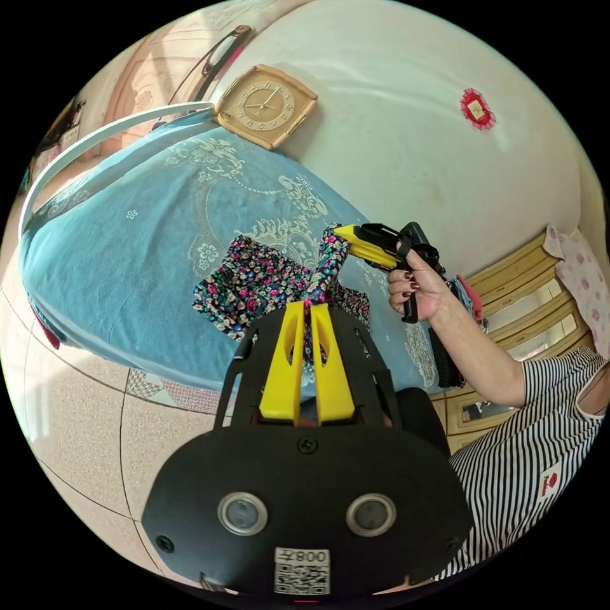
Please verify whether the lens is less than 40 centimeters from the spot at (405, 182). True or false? False.
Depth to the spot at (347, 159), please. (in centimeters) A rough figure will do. Somewhere near 88 centimeters.
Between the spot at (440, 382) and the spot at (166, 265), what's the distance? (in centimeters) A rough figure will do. It comes to 156 centimeters.
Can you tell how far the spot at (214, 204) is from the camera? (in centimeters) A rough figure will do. Maybe 41 centimeters.
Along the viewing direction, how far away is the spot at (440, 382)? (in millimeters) I'd say 1013 millimeters.
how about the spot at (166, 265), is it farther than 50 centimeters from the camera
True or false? False.
